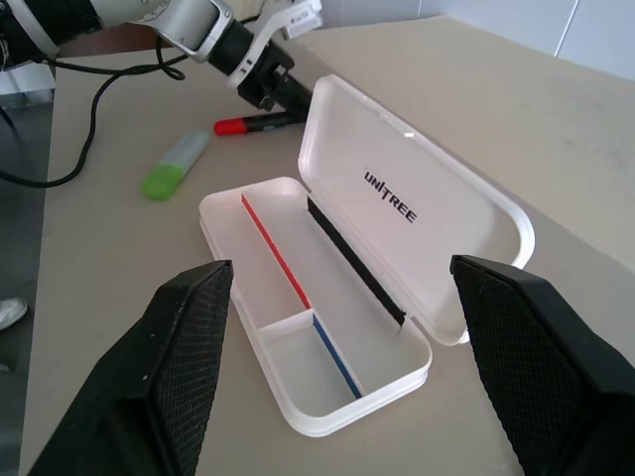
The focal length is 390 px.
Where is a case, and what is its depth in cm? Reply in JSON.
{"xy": [342, 290], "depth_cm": 25.9}
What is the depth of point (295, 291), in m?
0.254
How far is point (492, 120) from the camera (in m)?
0.459
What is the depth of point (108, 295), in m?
0.257
